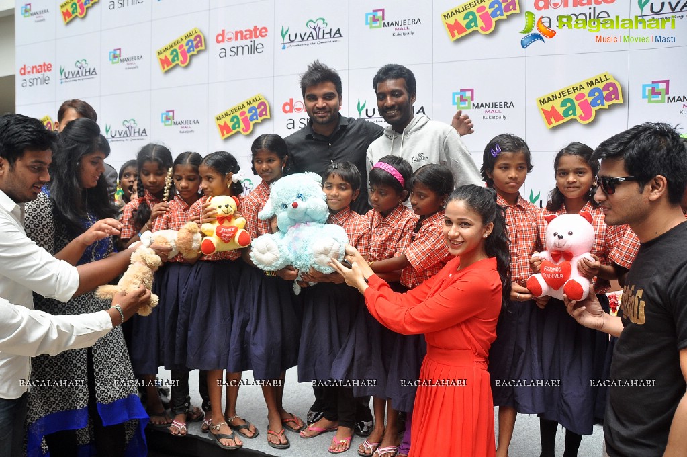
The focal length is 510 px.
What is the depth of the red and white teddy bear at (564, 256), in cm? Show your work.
Endpoints: (561, 214), (561, 300)
Real size ≈ 34.2 cm
Size in pixels = 300 - 214 = 86 px
Depth = focal length · real size / size in pixels = 510 · 34.2 / 86 = 202.8 cm
